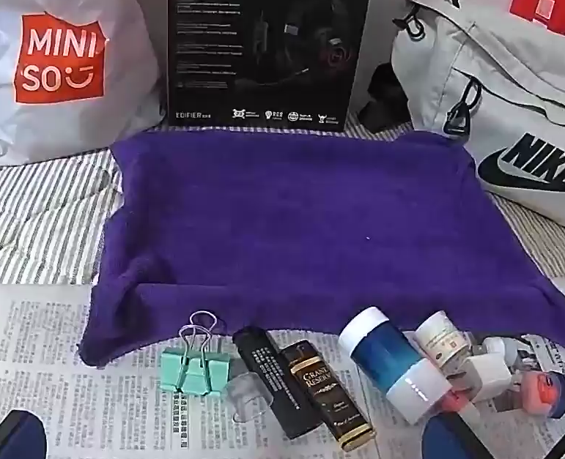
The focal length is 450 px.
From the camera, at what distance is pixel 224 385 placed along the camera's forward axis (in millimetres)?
261

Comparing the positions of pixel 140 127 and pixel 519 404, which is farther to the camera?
pixel 140 127

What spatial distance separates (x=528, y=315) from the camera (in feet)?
1.04

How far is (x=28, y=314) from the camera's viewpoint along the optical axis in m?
0.28

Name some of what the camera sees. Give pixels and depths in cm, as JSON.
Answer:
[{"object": "mint binder clip", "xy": [193, 367], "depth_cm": 25.5}, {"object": "black headset box", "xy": [268, 30], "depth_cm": 44.4}, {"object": "purple towel", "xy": [302, 224], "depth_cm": 38.7}, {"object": "grey Nike bag", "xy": [536, 121], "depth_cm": 41.7}, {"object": "gold-capped bottle", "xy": [327, 397], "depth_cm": 25.8}, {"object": "black tube", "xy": [276, 381], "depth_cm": 26.2}]

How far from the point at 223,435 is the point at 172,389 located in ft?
0.14

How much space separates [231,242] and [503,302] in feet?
0.72

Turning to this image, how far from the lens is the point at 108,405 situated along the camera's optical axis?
0.796 feet

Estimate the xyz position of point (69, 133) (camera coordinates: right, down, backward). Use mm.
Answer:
(-210, -102, -410)

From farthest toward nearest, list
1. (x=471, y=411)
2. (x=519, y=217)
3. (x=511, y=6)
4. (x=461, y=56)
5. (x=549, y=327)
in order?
(x=511, y=6)
(x=519, y=217)
(x=461, y=56)
(x=549, y=327)
(x=471, y=411)

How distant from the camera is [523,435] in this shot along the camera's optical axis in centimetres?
25.7

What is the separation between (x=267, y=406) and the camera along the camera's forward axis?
0.851 ft

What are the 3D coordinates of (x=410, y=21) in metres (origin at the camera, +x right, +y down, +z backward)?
(0.157, -0.252, -0.486)

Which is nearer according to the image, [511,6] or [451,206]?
[451,206]

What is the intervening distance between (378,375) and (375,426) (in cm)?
3.3

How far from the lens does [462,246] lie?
1.295 ft

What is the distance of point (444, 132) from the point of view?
44.5cm

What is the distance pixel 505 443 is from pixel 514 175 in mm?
301
